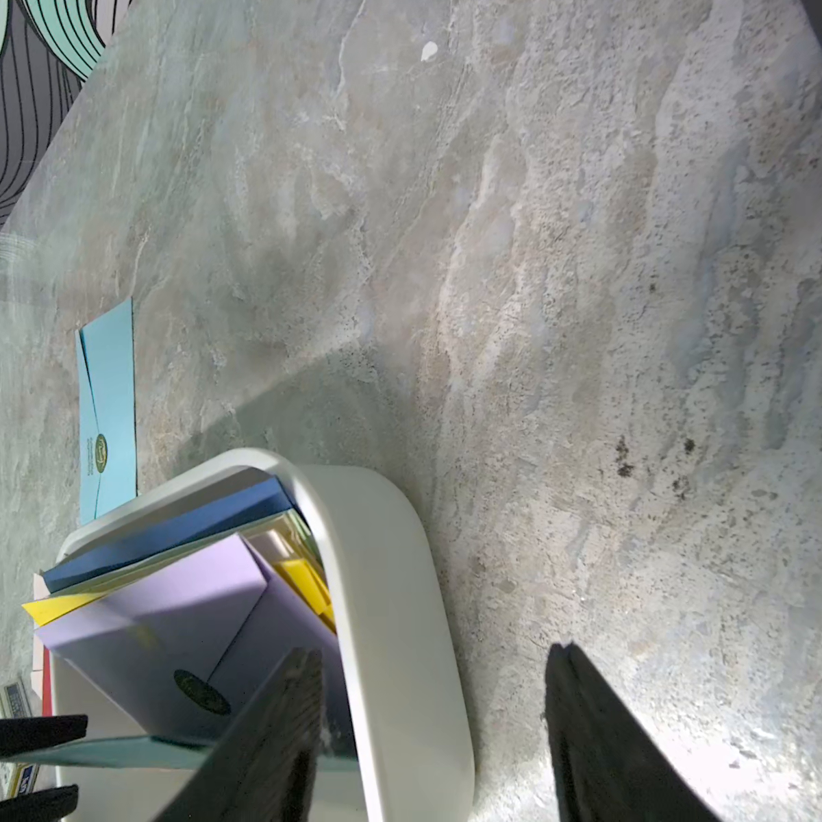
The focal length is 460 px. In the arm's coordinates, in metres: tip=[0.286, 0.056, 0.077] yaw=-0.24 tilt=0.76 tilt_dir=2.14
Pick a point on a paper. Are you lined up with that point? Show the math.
Paper: pixel (104, 340)
Where the gripper would land if lowered vertically: (554, 571)
Gap right in the image ≈ -0.381 m
Gap up in the image ≈ 0.107 m
Image right, in the arm's axes = (cos(yaw), sin(yaw)) = (cos(-0.24), sin(-0.24)) = (0.971, -0.238)
Image up, in the arm's axes = (-sin(yaw), cos(yaw)) = (0.238, 0.971)
Move = gap right × image right + gap up × image up = -0.381 × (0.971, -0.238) + 0.107 × (0.238, 0.971) = (-0.344, 0.195) m
New position = tip + move = (0.286, 0.056) + (-0.344, 0.195) = (-0.058, 0.251) m
Distance to move = √((-0.344)² + 0.195²) = 0.395 m
Lined up (within 0.02 m)? 0.395 ≥ 0.02, so no
